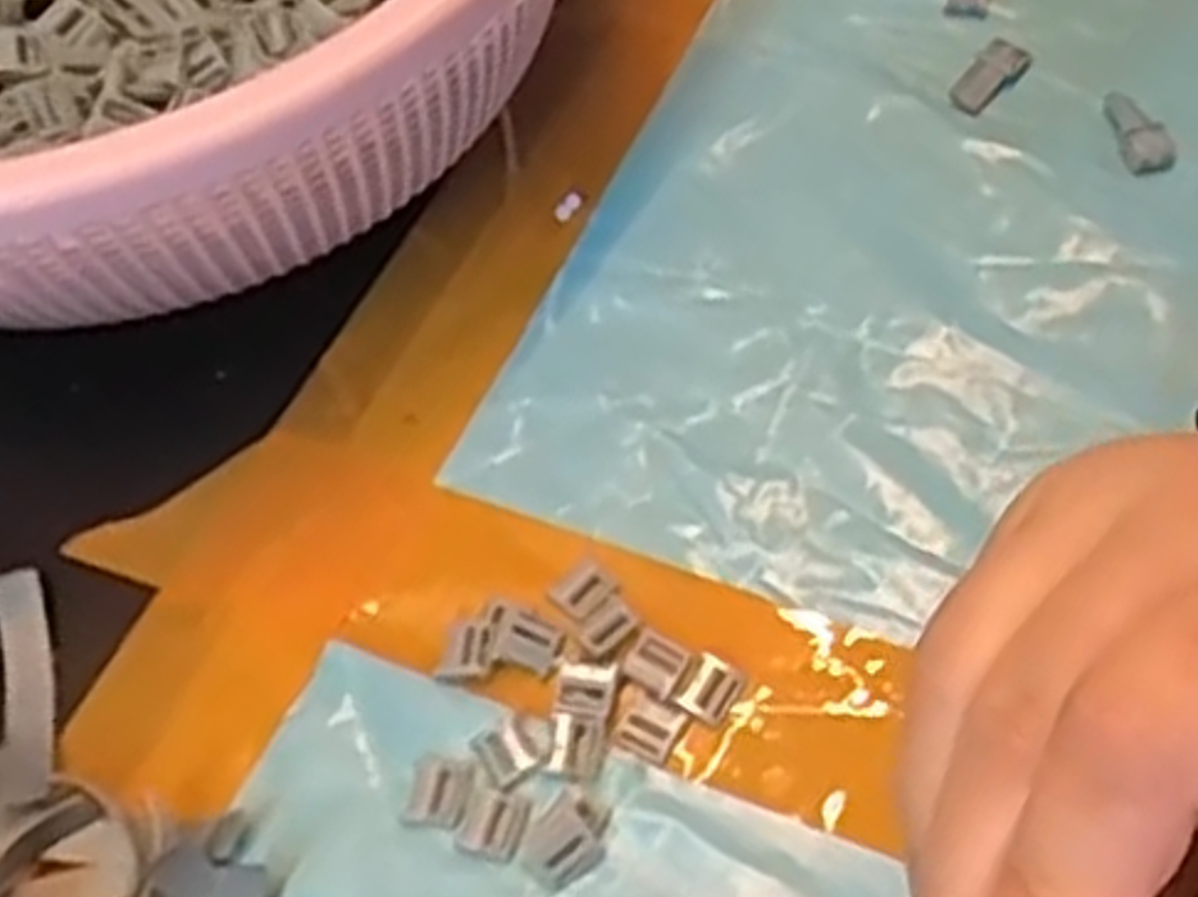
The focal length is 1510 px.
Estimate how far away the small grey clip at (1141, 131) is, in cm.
40.2
